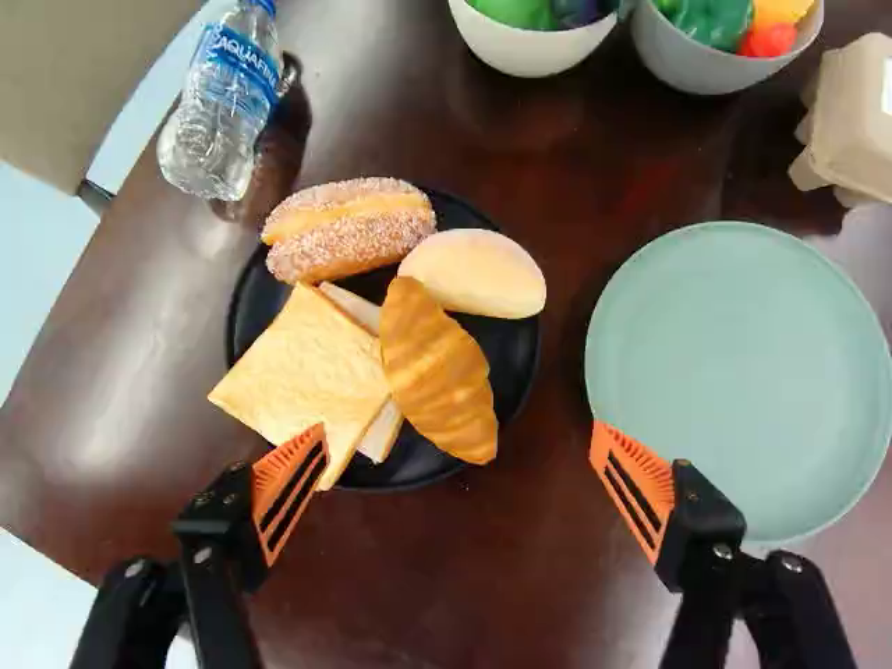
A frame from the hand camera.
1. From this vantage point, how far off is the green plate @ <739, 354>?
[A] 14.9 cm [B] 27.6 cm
B
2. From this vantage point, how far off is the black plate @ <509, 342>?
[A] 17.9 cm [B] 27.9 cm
B
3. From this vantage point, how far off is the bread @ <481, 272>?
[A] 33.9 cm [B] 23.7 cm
B
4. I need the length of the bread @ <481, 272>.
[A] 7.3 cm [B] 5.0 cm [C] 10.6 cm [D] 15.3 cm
C
